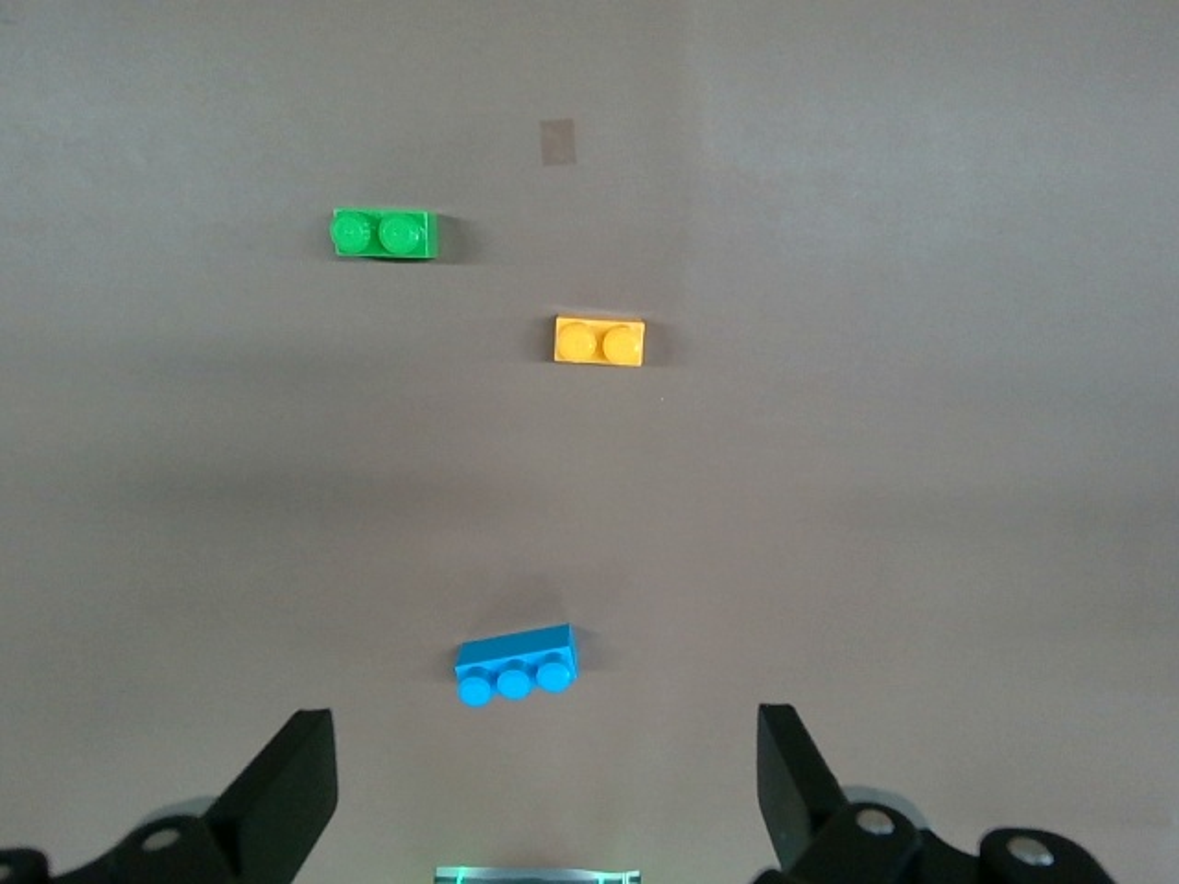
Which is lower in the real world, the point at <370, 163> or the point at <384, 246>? It's the point at <370, 163>.
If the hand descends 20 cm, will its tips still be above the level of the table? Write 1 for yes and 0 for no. 1.
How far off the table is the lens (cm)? It's 54.1 cm up.
